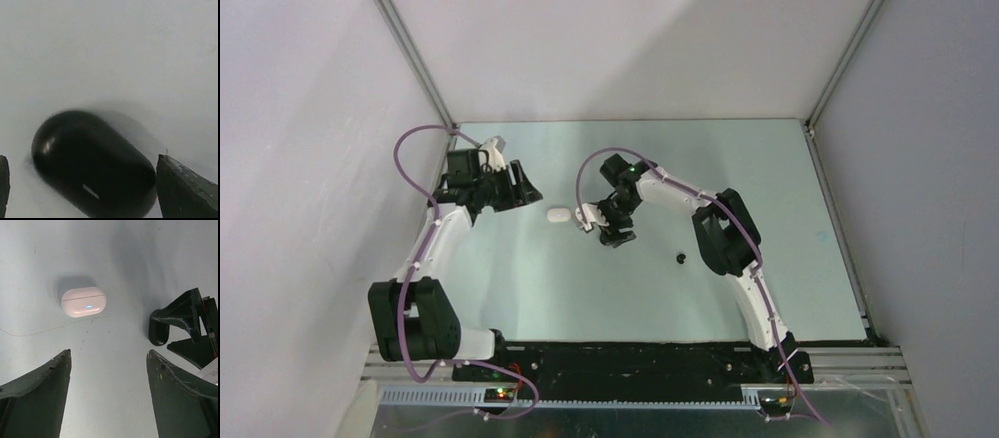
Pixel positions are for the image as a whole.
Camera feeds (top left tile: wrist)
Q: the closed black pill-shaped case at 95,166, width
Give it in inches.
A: 1.5 in
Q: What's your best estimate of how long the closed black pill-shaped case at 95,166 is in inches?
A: 2.5 in
